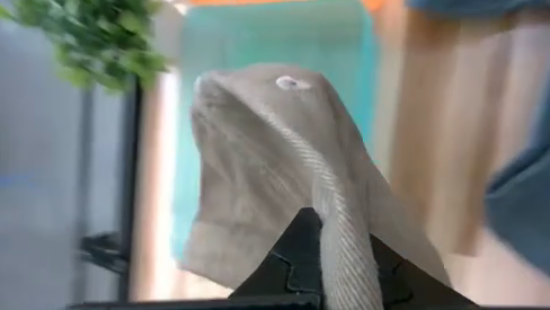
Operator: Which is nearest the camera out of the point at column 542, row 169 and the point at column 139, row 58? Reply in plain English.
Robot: Closer: the point at column 542, row 169
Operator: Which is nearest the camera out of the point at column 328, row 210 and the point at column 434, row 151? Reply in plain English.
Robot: Closer: the point at column 328, row 210
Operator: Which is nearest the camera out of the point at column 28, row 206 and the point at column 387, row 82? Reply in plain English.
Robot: Closer: the point at column 387, row 82
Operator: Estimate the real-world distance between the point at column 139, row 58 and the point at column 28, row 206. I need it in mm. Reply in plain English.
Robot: Estimated: 2093 millimetres.
